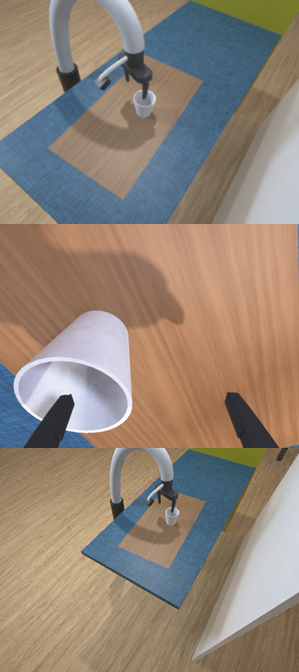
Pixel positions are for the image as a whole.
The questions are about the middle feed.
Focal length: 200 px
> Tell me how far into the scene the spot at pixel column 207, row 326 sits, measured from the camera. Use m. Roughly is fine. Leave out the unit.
0.20
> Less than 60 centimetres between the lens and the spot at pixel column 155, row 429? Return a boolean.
True
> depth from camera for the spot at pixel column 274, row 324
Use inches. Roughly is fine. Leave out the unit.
8
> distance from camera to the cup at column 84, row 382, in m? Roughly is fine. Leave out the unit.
0.19
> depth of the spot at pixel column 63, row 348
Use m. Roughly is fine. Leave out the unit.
0.13
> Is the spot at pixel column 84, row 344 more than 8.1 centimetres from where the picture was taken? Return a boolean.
True
